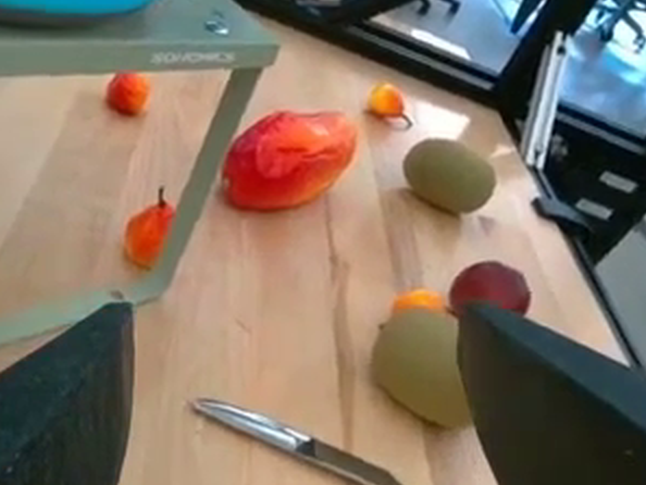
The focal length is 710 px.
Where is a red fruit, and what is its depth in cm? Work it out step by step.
Position in the image: (492, 283)
Edge pixels: (450, 289), (526, 287)
Apparent span = sqrt((526 - 450)^2 + (289 - 287)^2) = 76 px
Real span ≈ 4.4 cm
Depth = focal length * real span / apparent span = 710 * 4.4 / 76 = 41.1 cm
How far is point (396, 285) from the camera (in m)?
0.458
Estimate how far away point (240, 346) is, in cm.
36.3
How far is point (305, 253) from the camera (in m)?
0.448
